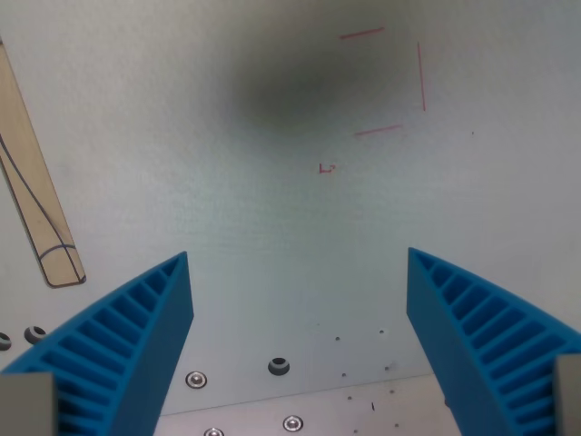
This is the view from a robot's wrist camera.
- Estimate the distance from the camera to the wooden strip seen at (36, 191). (in cm)
- 40.0 centimetres
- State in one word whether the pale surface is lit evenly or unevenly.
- Unevenly
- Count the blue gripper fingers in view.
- Two
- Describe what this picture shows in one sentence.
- Two blue ribbed gripper fingers reach over a pale, mostly bare surface with a few red marks, some screws or holes near the bottom, and a wooden strip at the left edge.
- Not the pixel distance, the real one: how far is the wooden strip seen at (36, 191) from the pale table seen at (272, 227) (cm)?
- 17.2 centimetres
- is the point at (97, 239) further away than 30 centimetres from cam
- yes
- What is the depth value of the pale table seen at (272, 227) (cm)?
- 41.5 centimetres
